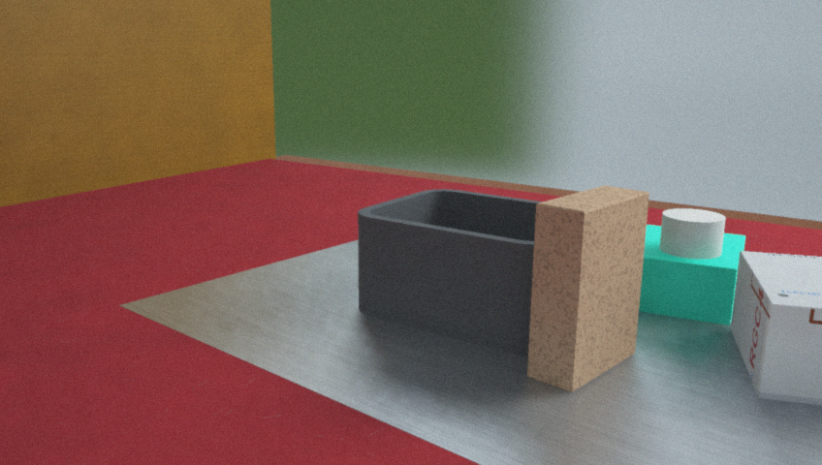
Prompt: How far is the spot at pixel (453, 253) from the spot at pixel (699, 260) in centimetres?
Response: ~16.0 centimetres

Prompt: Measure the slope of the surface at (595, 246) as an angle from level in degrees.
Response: ~90°

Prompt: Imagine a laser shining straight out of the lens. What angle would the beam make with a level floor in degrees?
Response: ~15°

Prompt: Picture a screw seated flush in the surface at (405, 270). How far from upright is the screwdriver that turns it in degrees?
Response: ~90°

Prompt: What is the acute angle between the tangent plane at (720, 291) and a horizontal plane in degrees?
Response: ~90°

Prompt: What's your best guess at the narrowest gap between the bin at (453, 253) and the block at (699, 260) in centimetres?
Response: ~0.6 centimetres

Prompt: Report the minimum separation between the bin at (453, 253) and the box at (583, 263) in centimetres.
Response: ~0.9 centimetres

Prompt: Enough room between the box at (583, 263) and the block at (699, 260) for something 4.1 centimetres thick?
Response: Yes

